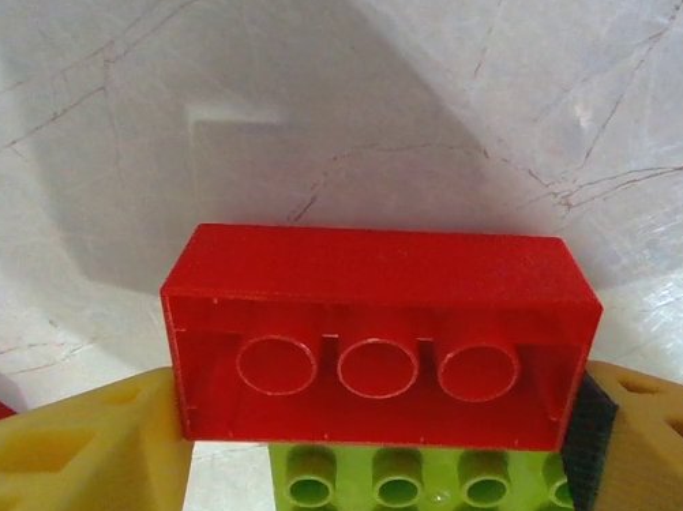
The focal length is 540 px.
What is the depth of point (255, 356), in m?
0.08
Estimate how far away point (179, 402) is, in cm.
8.5
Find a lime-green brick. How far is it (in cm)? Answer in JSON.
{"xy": [319, 480], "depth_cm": 9.4}
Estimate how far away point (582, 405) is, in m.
0.08
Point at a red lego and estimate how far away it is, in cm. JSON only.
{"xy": [314, 334], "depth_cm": 7.9}
